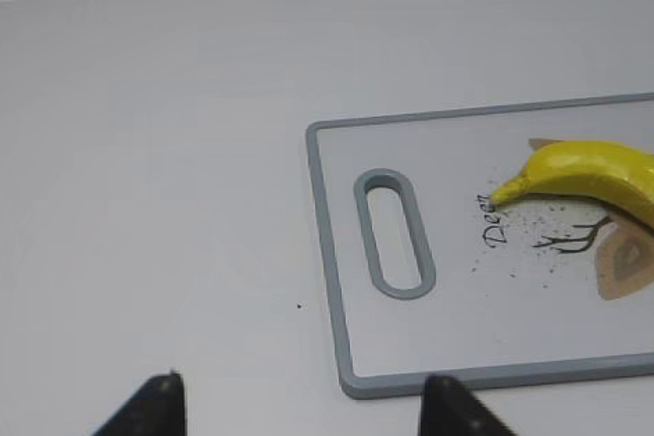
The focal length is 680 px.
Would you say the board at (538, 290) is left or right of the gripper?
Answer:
right
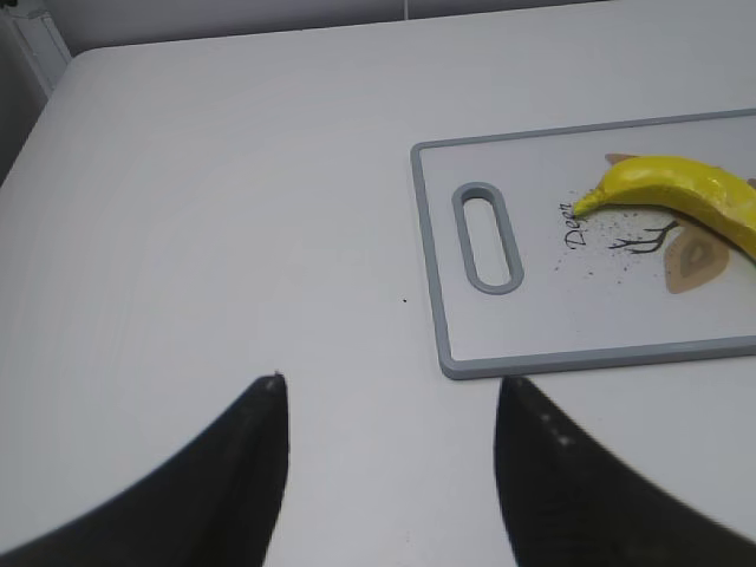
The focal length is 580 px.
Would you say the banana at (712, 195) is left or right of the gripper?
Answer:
right
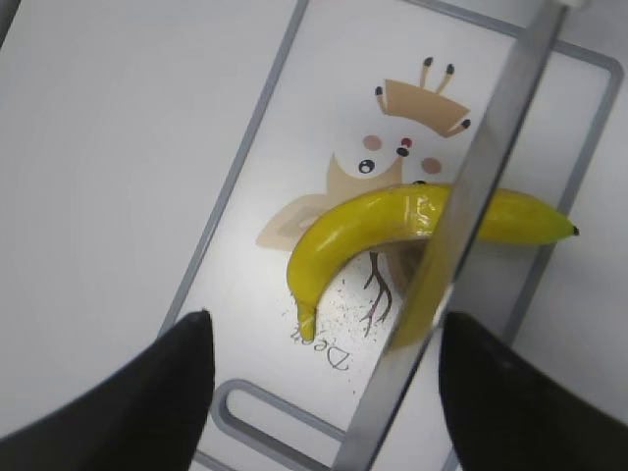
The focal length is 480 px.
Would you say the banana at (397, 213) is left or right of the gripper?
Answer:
right
